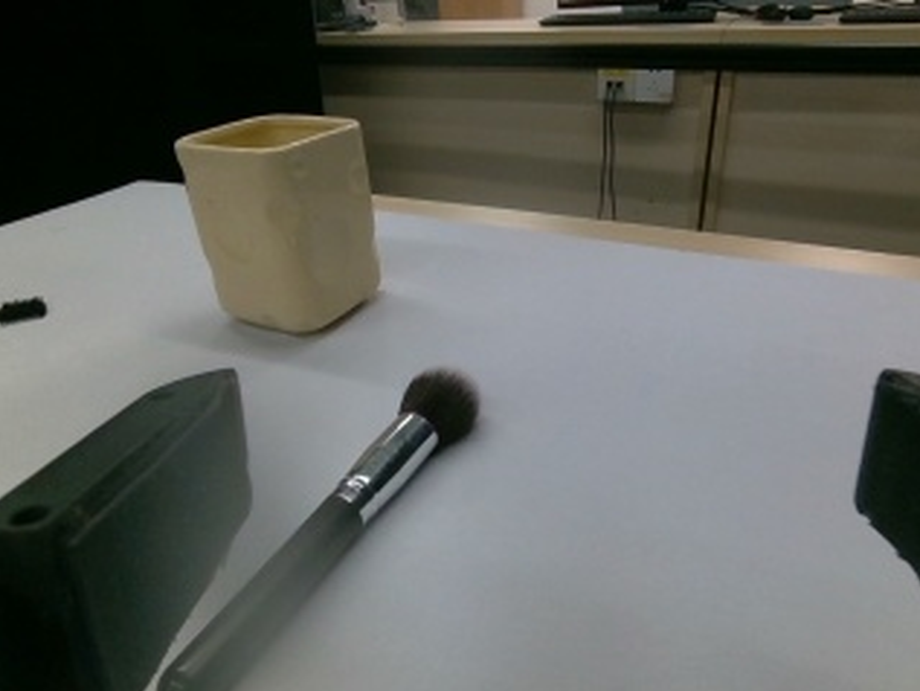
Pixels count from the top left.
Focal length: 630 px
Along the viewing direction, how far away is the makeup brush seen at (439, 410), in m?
0.269 m

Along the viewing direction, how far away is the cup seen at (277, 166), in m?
0.313 m

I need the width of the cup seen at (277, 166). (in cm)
9.7 cm

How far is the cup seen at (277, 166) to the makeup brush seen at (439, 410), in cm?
15.1 cm

